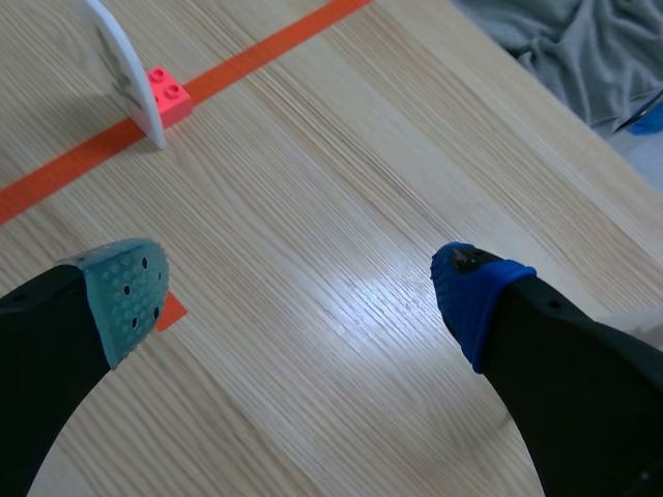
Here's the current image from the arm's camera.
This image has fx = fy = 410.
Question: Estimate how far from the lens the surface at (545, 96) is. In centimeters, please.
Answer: 39.6 centimeters

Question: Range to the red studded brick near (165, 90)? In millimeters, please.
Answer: 277 millimeters

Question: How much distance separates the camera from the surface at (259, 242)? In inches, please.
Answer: 11.0 inches

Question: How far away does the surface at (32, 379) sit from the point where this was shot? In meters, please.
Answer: 0.076 meters

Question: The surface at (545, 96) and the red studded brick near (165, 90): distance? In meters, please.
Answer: 0.347 meters

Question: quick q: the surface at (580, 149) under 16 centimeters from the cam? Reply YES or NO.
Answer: NO

